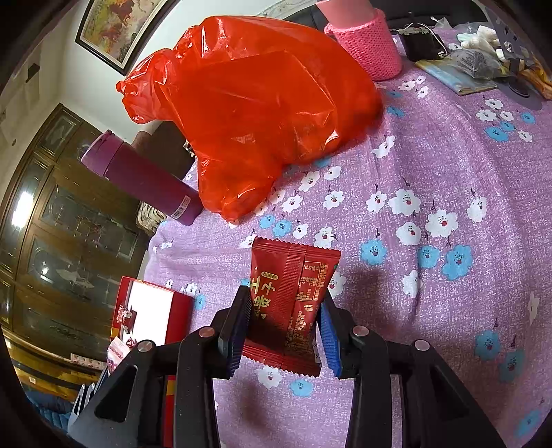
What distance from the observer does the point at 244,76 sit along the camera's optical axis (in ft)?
0.53

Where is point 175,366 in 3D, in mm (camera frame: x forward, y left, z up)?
(62, 40, -49)

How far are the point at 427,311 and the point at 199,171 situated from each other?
260 mm

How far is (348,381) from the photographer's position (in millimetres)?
121

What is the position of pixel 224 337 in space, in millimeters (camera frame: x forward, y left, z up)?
(72, 22, -38)

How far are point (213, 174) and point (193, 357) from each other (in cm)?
19.6

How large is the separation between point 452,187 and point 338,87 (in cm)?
13.6

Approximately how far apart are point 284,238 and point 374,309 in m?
0.11

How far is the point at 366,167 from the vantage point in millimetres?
178

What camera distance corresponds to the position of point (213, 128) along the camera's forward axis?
0.593 ft

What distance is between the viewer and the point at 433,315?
4.21 inches

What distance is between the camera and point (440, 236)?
0.12 metres

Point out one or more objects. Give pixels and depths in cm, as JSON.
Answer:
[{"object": "red box", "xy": [148, 310], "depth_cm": 30.5}, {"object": "dark red snack packet", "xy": [290, 296], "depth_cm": 10.7}]

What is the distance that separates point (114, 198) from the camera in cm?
231.2

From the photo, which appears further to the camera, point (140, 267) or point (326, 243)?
point (140, 267)

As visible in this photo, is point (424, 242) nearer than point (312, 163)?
Yes

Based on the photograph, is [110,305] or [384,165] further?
[110,305]

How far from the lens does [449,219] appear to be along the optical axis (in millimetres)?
121
